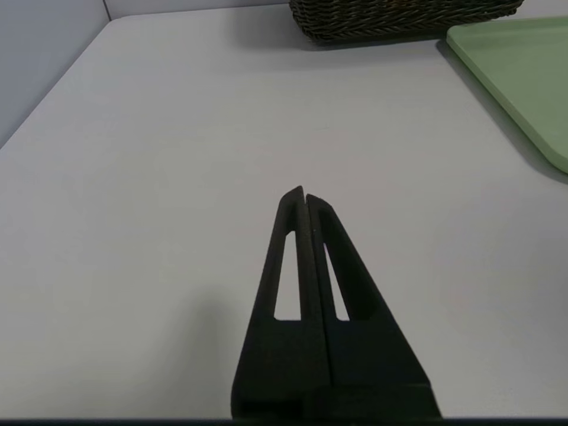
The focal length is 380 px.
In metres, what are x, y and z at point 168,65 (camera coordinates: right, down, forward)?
(-0.131, -0.167, 0.429)

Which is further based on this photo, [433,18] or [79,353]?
[433,18]

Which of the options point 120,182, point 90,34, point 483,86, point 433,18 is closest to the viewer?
point 120,182

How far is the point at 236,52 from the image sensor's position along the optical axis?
0.442 m

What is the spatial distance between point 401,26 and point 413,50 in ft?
0.101

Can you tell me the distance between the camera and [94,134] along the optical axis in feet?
1.090

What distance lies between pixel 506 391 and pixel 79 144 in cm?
34.2

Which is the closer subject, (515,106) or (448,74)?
(515,106)

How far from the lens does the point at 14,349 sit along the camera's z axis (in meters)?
0.188

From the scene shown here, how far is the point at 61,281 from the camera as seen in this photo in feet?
0.715

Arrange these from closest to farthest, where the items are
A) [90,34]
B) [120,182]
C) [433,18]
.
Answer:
[120,182]
[433,18]
[90,34]

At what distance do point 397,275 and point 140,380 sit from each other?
0.141 m

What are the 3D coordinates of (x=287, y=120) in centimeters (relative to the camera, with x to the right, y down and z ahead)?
(0.3, -7.9, 32.9)

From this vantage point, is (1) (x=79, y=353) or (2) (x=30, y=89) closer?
(1) (x=79, y=353)

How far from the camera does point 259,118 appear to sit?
334 mm

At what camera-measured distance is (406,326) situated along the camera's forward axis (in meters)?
0.188

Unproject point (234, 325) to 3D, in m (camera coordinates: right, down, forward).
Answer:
(-0.026, 0.057, 0.193)

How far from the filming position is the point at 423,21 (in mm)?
418

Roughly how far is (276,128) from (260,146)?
0.028 meters

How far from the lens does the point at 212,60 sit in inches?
17.02

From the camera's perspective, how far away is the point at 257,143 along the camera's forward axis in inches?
12.09

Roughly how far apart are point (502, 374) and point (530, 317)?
0.037 meters
